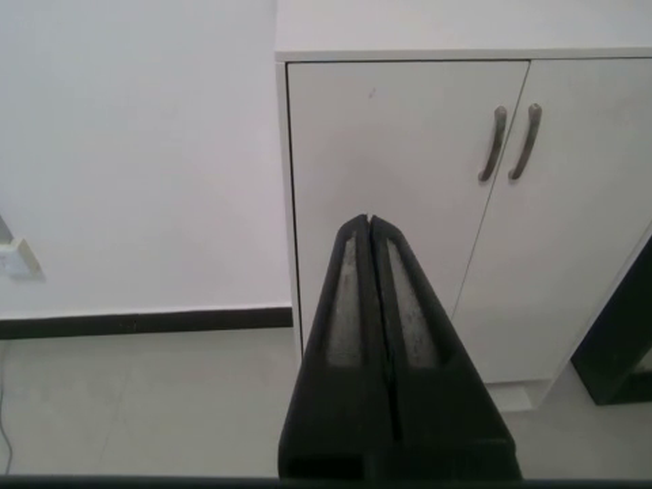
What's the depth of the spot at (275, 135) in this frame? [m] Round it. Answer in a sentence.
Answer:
From the lens, the spot at (275, 135) is about 0.78m away.
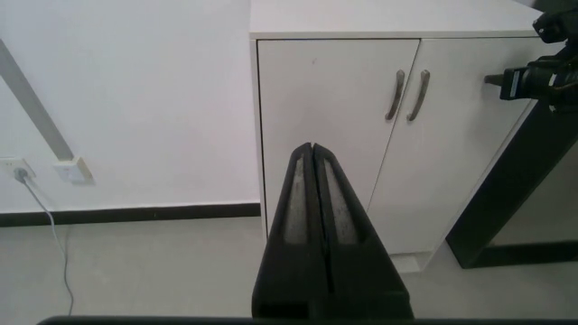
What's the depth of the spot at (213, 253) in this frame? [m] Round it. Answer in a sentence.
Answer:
From the lens, the spot at (213, 253) is about 1.01m away.
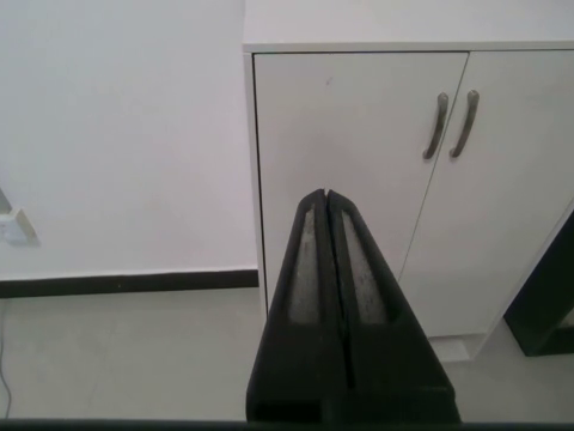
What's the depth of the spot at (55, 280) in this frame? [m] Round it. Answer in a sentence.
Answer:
From the lens, the spot at (55, 280) is about 1.05m away.
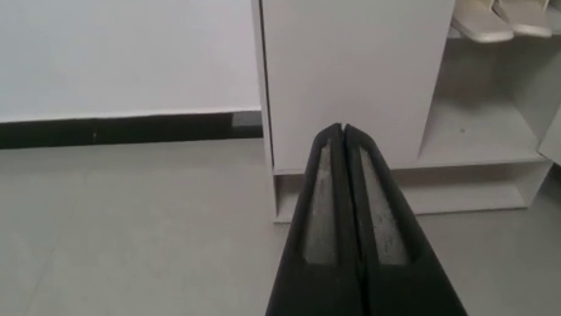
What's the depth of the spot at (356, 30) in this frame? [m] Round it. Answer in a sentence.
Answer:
From the lens, the spot at (356, 30) is about 0.52m away.
